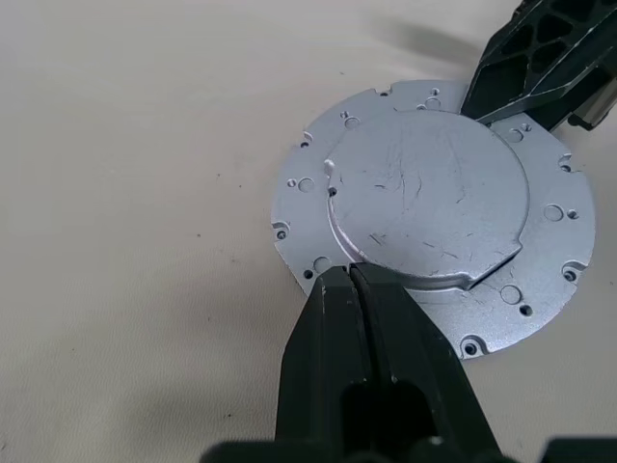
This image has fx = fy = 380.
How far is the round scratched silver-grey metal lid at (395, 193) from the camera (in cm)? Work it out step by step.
True span ≈ 9.8 cm
Edge pixels: (293, 150), (582, 271)
Apparent span = √((582 − 293)² + (271 − 150)²) = 313 px
Depth = focal length × true span / apparent span = 380 × 9.8 / 313 = 11.9 cm
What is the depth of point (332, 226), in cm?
11.8
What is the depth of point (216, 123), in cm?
17.4
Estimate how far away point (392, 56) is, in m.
0.200
